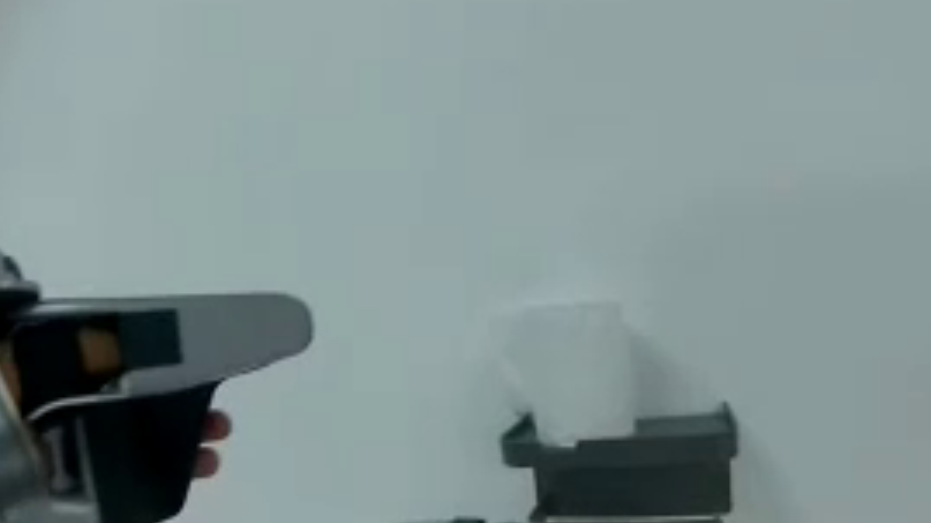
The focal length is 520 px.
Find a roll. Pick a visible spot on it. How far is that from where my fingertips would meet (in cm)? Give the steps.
Where the fingertips would meet: at (436, 516), depth ≈ 10.7 cm
Roll: at (569, 358), depth ≈ 39.5 cm
Ahead = object depth - fingertip depth = 39.5 - 10.7 = 28.8 cm
Right of the fingertips ≈ 8.4 cm
Down from the fingertips ≈ 1.5 cm
Distance = sqrt(ahead^2 + right^2 + down^2) = sqrt(28.8^2 + 8.4^2 + 1.5^2) = 30.0 cm
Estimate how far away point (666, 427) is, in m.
0.378
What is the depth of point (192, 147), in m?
0.662
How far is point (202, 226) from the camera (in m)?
0.640
